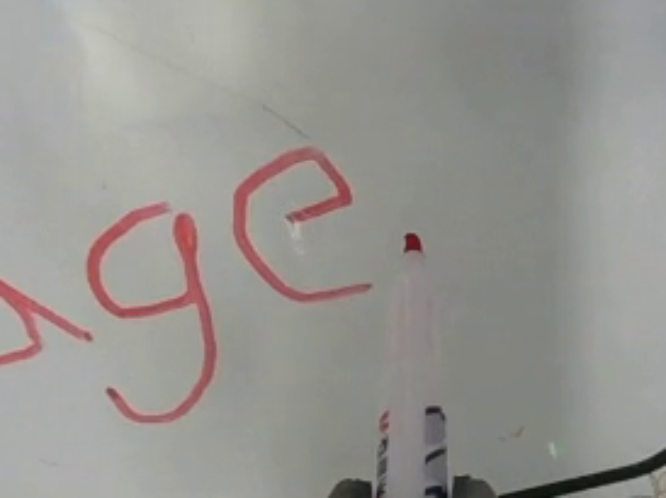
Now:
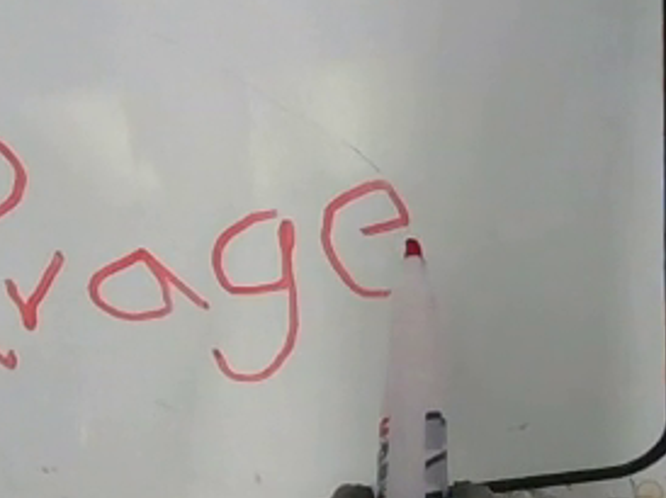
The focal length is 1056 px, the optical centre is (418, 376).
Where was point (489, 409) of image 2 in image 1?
[481, 417]
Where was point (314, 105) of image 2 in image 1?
[202, 51]
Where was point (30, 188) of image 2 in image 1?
out of view
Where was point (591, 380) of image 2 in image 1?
[605, 372]
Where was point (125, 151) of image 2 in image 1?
out of view
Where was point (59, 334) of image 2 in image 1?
out of view
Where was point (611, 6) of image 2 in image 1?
out of view
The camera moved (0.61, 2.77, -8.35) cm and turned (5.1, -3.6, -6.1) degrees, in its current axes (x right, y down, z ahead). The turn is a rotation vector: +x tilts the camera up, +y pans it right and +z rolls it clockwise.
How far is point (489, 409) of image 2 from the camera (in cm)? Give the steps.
In image 1: (481, 417)
Lens distortion: small
Corrected for the turn = (481, 417) rotated by (-5.1, 3.6, 6.1) degrees = (539, 522)
Parallax in y = 522 − 409 = 113 px
Pixels from centre = 522 − 376 = 146 px
Depth = (focal length × move down − pixels from centre × move ahead) ÷ parallax = (1056 × 2.77 − 146 × (-8.35)) ÷ 113 = (2925.12 − (-1219.1)) ÷ 113 = 4144.22 ÷ 113 = 36.7 cm
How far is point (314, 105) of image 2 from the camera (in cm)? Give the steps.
In image 1: (202, 51)
Lens distortion: small
Corrected for the turn = (202, 51) rotated by (-5.1, 3.6, 6.1) degrees = (304, 137)
Parallax in y = 137 − 105 = 32 px
Pixels from centre = 137 − 376 = -239 px
Depth = (focal length × move down − pixels from centre × move ahead) ÷ parallax = (1056 × 2.77 − (-239) × (-8.35)) ÷ 32 = (2925.12 − 1995.65) ÷ 32 = 929.47 ÷ 32 = 29.0 cm
